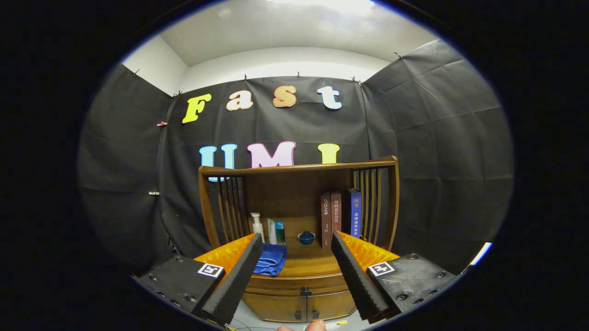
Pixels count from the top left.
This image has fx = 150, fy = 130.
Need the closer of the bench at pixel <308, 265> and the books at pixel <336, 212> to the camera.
The bench is in front.

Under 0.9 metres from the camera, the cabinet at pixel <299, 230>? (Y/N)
Y

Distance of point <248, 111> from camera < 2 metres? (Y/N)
Y

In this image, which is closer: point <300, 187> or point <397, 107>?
point <300, 187>

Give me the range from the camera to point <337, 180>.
0.698 metres or so.

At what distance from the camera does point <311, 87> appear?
Point <311, 87> sits about 1.064 metres away.

